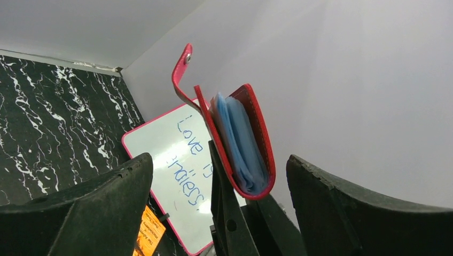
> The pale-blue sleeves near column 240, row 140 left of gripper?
No
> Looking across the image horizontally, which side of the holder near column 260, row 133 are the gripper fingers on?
Left
